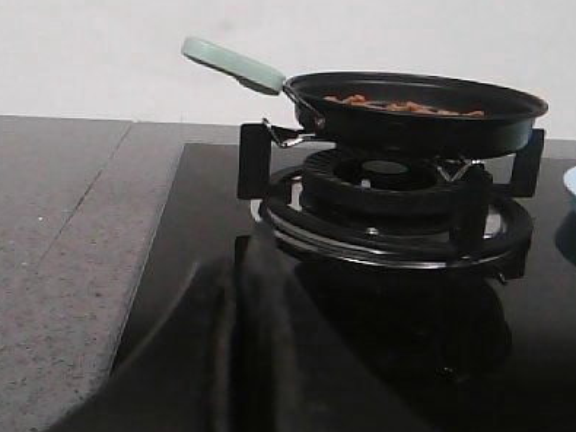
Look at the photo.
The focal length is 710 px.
Q: i need the depth for the spot at pixel (44, 371)
I need it in inches. Format: JSON
A: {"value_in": 12.0}
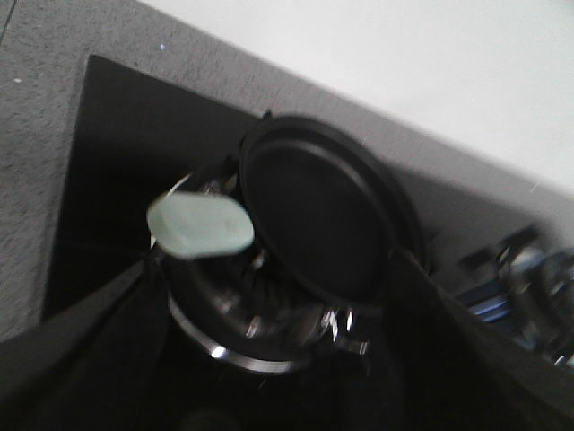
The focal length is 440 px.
Q: i need the depth for the spot at pixel (489, 128)
I need it in inches. Format: JSON
A: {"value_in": 27.3}
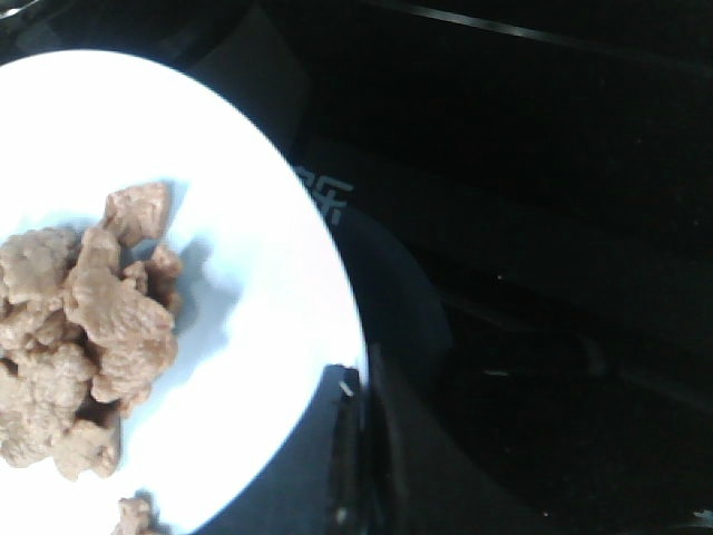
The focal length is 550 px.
Q: i need the depth for the plate @ (256, 278)
I need it in inches. Format: JSON
A: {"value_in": 5.3}
